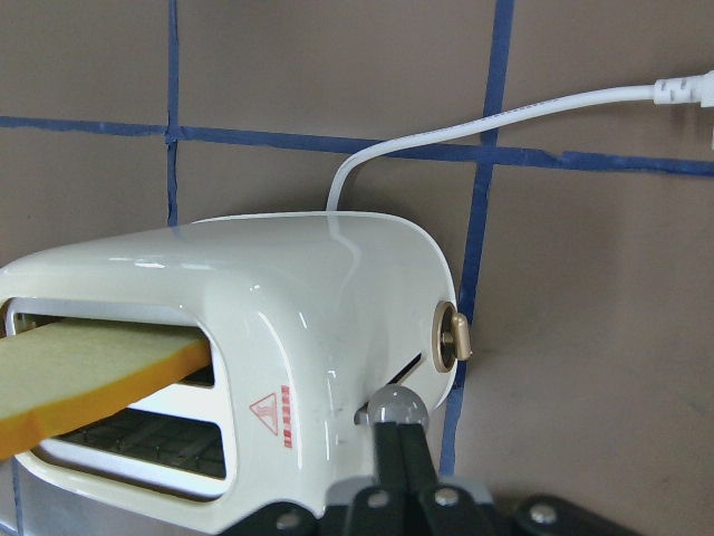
<question>Has point (177, 350) got more than 5 in of space between it and the camera?
A) Yes
B) No</question>
<answer>A</answer>
<question>Depth check: is point (416, 333) in front of point (347, 57) from the camera's point of view?
A) No
B) Yes</question>
<answer>B</answer>
<question>Depth to point (642, 375), please.
A) 16.5 in
B) 11.2 in</question>
<answer>B</answer>
<question>What's the z-distance of point (202, 64) from the camera?
A) 14.7 in
B) 8.1 in
C) 4.5 in</question>
<answer>A</answer>
